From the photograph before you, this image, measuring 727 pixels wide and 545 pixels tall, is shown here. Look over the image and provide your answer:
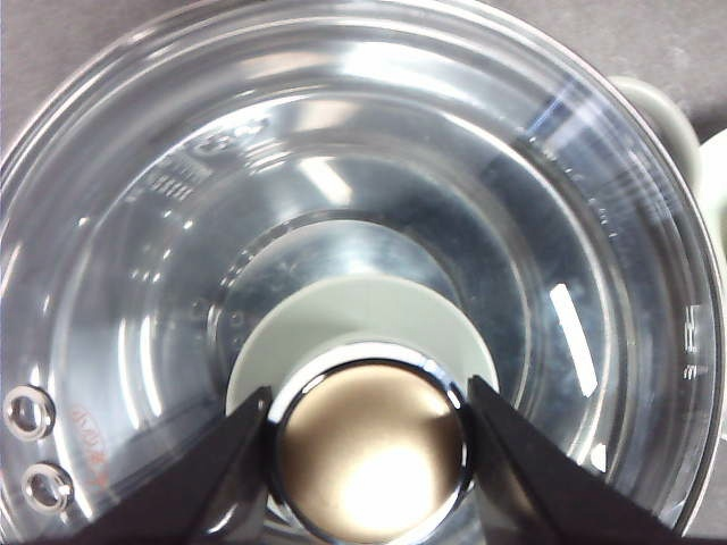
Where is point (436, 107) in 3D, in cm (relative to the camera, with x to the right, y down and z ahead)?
(2.1, -6.0, 18.8)

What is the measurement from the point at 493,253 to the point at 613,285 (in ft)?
0.241

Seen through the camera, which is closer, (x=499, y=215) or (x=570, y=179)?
(x=570, y=179)

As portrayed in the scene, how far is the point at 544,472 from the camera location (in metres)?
0.083

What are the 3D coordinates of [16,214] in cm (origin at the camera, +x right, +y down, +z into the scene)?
(-10.7, -1.7, 15.3)

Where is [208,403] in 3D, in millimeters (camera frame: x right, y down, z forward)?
(-85, 66, 259)

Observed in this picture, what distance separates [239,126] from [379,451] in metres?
0.135

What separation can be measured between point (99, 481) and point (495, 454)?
15.9 centimetres

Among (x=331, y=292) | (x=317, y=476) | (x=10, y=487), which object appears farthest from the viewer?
(x=10, y=487)

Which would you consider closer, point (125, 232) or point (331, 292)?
point (331, 292)

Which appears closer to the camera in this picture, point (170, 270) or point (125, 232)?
point (125, 232)

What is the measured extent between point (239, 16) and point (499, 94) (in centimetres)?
8.6

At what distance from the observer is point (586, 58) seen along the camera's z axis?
1.038 feet

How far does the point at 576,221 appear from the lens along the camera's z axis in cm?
20.4

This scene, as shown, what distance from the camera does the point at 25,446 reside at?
0.168 m

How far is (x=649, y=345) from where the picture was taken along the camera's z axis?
194 mm

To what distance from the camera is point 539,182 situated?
0.662ft

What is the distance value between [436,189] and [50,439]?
0.620 ft

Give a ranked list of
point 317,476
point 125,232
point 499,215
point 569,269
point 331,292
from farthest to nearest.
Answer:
point 499,215, point 569,269, point 125,232, point 331,292, point 317,476

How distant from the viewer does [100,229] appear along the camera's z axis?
0.182 metres

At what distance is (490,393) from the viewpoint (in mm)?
116

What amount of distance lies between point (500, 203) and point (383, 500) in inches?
6.29

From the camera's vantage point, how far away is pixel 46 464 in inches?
6.71
